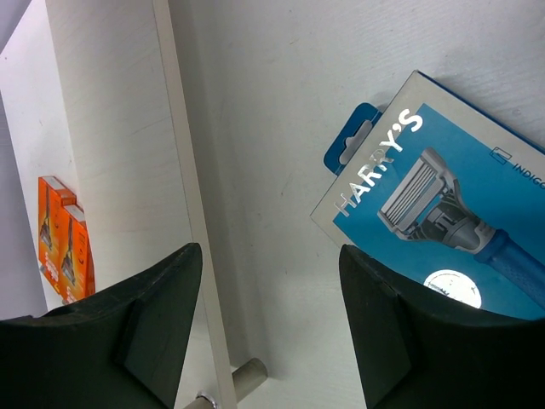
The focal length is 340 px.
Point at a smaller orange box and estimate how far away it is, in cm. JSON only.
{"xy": [54, 195], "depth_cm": 55.6}
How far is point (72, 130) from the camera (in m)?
0.379
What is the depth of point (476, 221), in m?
0.167
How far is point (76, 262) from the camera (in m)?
0.533
